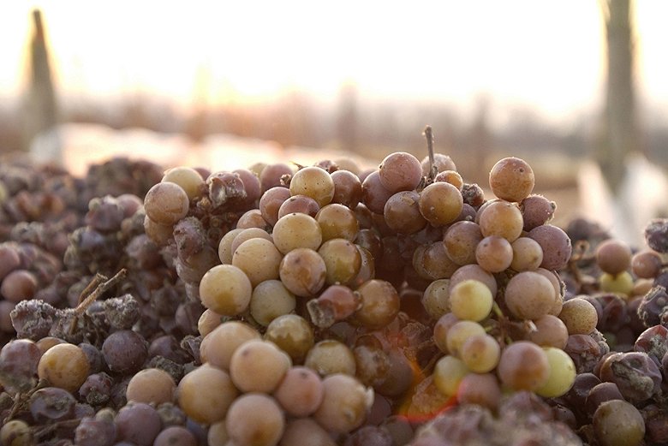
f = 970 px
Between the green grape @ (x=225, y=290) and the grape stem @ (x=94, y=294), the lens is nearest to the green grape.
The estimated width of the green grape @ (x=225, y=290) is 13 millimetres.
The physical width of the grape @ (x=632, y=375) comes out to 12 millimetres.
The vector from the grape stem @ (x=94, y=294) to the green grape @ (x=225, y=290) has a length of 56 millimetres.
